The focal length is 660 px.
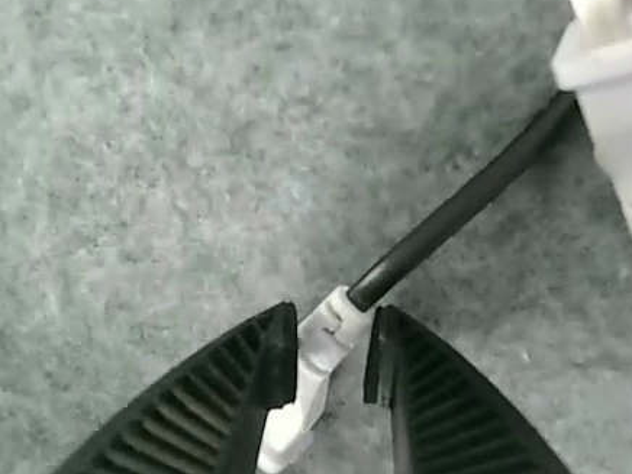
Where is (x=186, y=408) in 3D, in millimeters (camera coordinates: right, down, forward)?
(-19, 25, 99)

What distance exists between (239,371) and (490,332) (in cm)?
5.8

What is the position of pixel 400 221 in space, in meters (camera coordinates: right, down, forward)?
(0.018, -0.003, 0.137)

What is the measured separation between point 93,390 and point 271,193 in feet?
0.26

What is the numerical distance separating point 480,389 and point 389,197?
4.7cm

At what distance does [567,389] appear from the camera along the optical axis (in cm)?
13.6

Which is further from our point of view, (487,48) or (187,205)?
(187,205)

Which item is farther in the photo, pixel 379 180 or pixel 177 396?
pixel 379 180

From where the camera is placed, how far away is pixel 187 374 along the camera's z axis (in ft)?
0.35

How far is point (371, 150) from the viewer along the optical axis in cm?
13.4

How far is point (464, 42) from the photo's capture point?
0.400ft

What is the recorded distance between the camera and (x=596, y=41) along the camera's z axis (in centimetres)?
9.7

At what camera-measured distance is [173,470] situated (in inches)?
3.50

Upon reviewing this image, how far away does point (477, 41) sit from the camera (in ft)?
0.40

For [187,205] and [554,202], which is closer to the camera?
[554,202]

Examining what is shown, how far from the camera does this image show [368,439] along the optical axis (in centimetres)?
15.7

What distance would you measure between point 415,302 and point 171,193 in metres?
0.06
